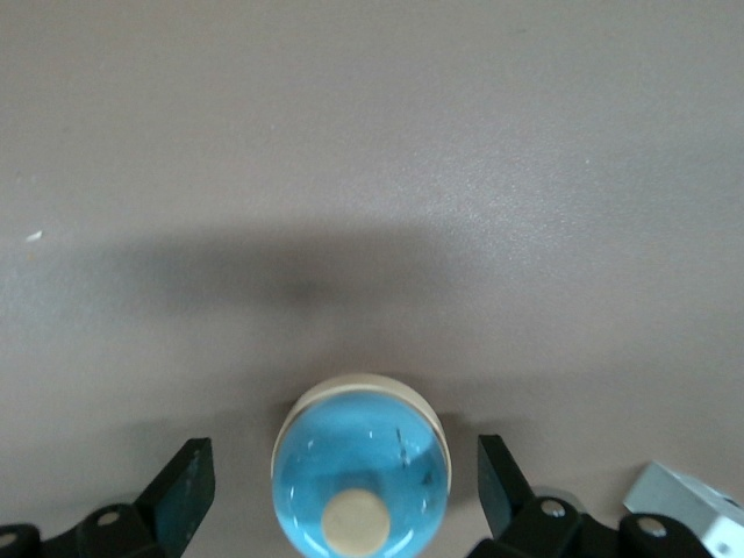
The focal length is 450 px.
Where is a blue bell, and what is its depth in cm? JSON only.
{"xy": [360, 471], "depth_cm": 13.0}
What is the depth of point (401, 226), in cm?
16.0
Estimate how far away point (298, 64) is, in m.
0.16
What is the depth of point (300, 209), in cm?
16.1
